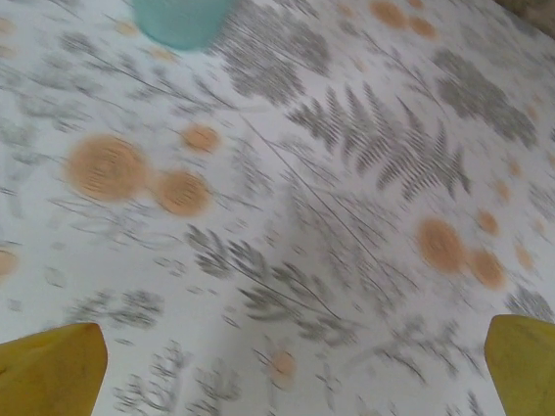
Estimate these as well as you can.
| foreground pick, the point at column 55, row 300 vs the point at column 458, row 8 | the point at column 55, row 300 |
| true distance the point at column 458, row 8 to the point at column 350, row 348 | 40.8 centimeters |
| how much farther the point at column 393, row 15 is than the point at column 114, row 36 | 12.7 centimeters |
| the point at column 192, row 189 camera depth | 21.6 centimeters |
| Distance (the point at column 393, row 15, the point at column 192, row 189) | 28.7 centimeters |
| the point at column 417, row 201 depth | 27.2 centimeters |
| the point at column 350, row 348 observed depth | 20.8 centimeters |
